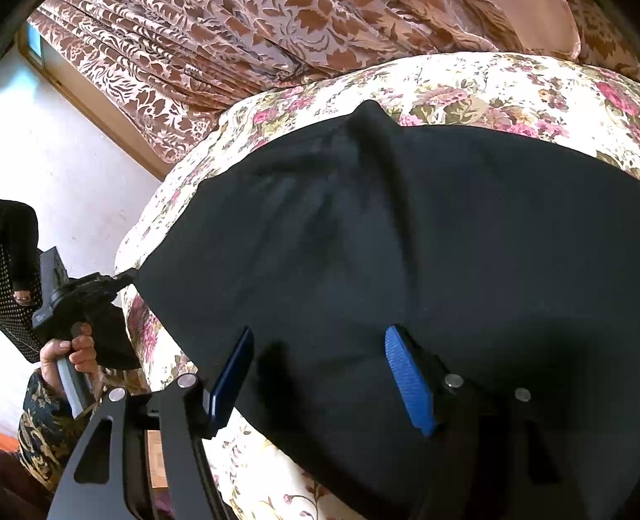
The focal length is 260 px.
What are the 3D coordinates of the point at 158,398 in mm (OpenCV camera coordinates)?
(-55, 47, 64)

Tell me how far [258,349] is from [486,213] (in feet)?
0.487

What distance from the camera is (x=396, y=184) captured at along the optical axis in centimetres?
14.3

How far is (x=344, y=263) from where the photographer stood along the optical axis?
0.144 metres

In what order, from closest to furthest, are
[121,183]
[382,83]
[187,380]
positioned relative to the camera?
[187,380], [382,83], [121,183]

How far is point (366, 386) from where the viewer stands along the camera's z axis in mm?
105

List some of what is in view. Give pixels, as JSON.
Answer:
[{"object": "brown patterned curtain", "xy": [235, 43]}, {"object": "floral bedspread", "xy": [505, 89]}, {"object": "white wall", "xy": [69, 164]}]

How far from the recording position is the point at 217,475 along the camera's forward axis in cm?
12.6

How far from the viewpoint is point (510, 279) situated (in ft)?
0.301

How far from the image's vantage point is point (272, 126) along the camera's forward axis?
0.403 m

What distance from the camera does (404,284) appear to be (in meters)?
0.119

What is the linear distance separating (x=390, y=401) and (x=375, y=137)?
15.7 cm

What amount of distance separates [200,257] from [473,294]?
0.227m

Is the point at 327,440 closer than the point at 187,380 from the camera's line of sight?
No

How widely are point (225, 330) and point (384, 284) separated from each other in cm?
11.3

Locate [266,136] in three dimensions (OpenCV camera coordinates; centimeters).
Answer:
(-8.9, -20.9, 38.8)

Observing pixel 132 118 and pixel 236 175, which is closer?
pixel 236 175

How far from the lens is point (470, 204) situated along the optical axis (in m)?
0.117
